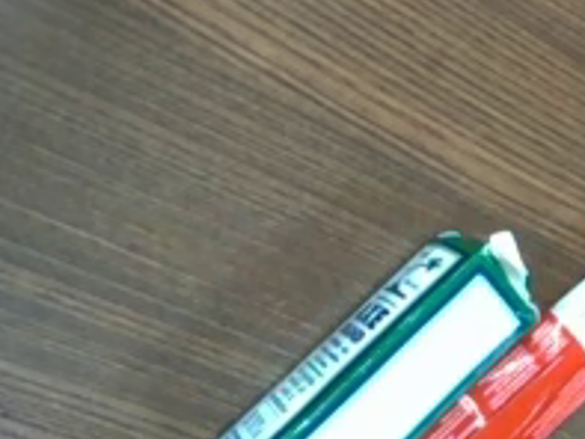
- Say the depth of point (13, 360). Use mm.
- 250 mm or so.
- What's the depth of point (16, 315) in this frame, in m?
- It's about 0.250 m away.
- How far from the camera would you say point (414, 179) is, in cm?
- The camera is 26.4 cm from point (414, 179).
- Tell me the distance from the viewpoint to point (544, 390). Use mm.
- Roughly 262 mm from the viewpoint.
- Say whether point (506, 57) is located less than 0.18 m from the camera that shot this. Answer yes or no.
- no
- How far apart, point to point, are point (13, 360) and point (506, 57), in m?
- It comes to 0.150 m.
